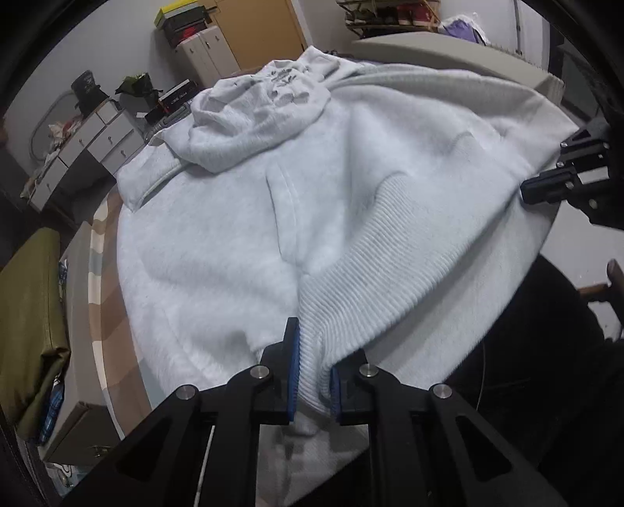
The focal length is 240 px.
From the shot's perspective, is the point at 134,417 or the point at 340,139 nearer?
the point at 134,417

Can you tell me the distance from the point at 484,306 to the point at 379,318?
3.16 inches

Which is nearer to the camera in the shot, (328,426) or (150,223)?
(328,426)

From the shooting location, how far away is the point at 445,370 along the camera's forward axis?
0.360 ft

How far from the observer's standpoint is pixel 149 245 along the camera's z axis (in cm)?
25.8

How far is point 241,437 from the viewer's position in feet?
0.16

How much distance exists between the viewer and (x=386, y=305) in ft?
0.33

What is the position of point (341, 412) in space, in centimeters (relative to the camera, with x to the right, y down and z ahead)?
(0.9, 4.5, 6.5)

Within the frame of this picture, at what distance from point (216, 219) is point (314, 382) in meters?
0.21

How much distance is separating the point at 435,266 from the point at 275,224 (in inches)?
6.06

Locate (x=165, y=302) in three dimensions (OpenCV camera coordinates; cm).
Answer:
(-14.5, 3.4, 20.2)

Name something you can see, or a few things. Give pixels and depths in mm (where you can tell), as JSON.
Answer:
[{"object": "ribbed hem", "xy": [390, 249], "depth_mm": 115}, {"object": "folded olive blanket", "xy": [31, 312]}, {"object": "person", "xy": [546, 351]}, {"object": "wooden door", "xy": [265, 27]}, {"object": "large light-grey hoodie", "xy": [242, 233], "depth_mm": 224}]

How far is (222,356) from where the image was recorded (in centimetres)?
16.2

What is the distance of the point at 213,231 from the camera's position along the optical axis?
0.24m

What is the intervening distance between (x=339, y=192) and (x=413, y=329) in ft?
0.46

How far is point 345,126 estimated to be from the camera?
0.26 metres

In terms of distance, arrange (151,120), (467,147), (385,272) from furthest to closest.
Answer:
(151,120) → (467,147) → (385,272)

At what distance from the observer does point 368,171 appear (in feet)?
0.59
